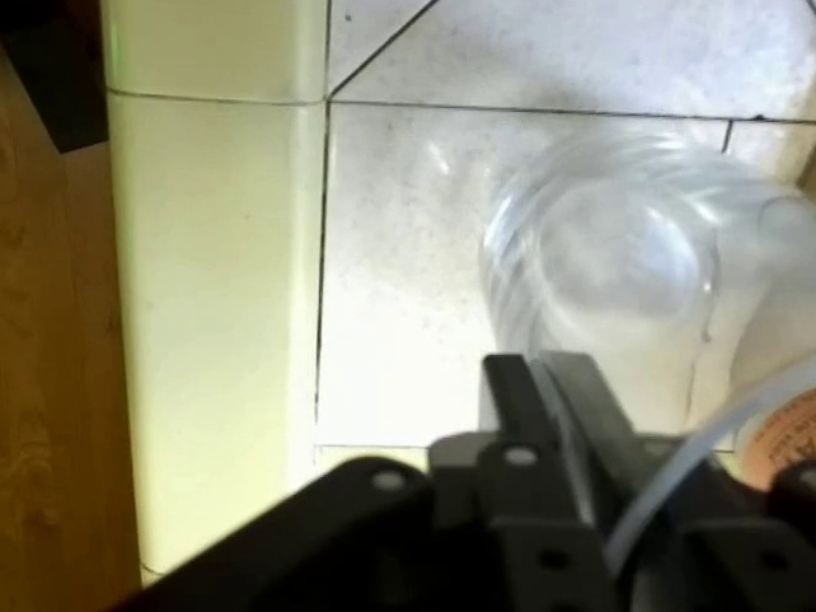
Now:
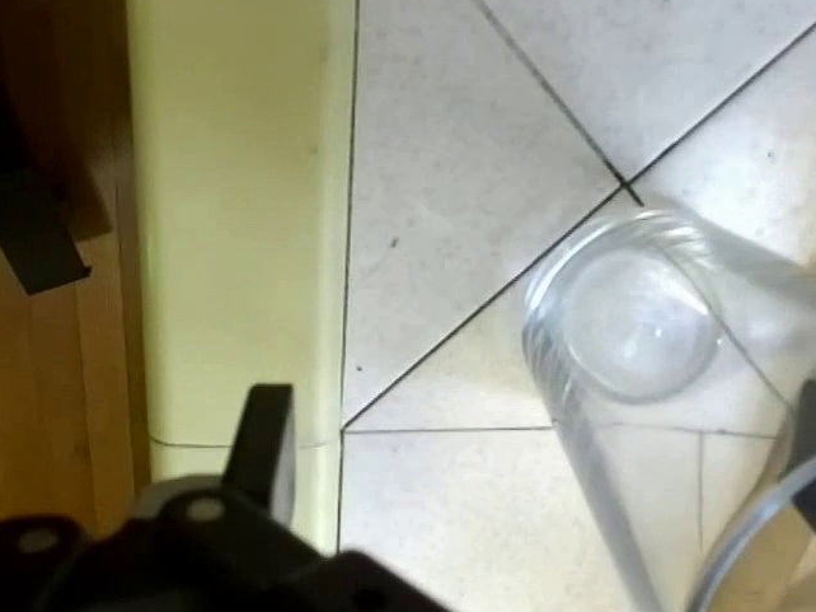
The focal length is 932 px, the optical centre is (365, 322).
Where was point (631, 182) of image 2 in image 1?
out of view
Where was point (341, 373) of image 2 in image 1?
[326, 21]
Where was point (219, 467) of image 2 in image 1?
[187, 133]
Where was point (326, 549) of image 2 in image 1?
[310, 251]
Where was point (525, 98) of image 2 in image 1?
out of view
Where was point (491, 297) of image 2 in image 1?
out of view
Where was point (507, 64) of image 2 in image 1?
out of view
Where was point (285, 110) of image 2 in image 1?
out of view
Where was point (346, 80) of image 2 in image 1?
out of view
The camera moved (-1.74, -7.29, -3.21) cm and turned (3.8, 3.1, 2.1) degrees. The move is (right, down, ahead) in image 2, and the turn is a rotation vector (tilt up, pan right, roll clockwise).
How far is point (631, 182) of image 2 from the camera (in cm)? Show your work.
Same point in image 1: out of view, so can't triangulate
Depth by eye ≈ 25.3 cm
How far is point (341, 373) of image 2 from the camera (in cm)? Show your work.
Same point in image 1: (326, 21)
Lens distortion: small
With the camera's turn undone = (326, 21) rotated by (-3.8, -3.1, -2.1) degrees = (267, 89)
Disparity in y = 89 - 373 = -284 px
Pixels from centre = 89 - 322 = -233 px
Depth = (focal length * move down - pixels from centre * move ahead) / disparity = (932 * (-7.29) - (-233) * (-3.21)) / (-284) = (-6794.28 - 747.93) / (-284) = -7542.21 / (-284) = 26.6 cm
